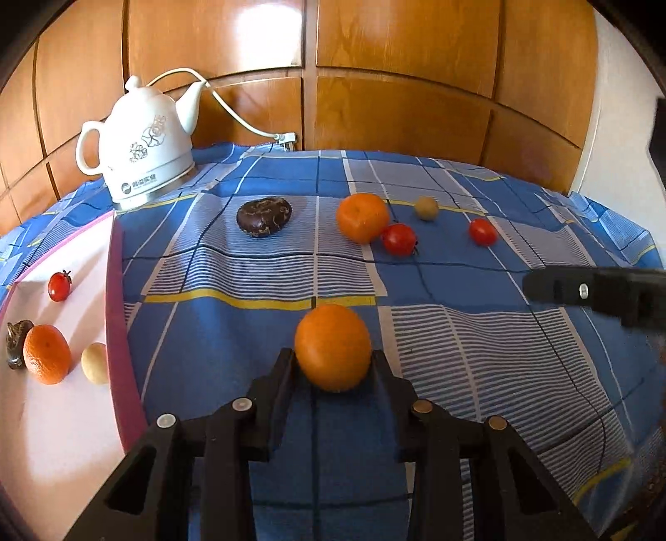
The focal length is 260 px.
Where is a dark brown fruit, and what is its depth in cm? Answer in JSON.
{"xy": [264, 217], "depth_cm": 18.7}
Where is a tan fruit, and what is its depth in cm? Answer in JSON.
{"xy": [427, 208], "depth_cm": 23.3}
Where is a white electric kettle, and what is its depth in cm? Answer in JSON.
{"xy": [142, 142], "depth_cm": 21.6}
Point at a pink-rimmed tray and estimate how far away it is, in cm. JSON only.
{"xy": [119, 316], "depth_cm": 12.2}
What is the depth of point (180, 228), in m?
0.208
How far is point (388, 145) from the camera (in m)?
0.436
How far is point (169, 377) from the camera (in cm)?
10.9
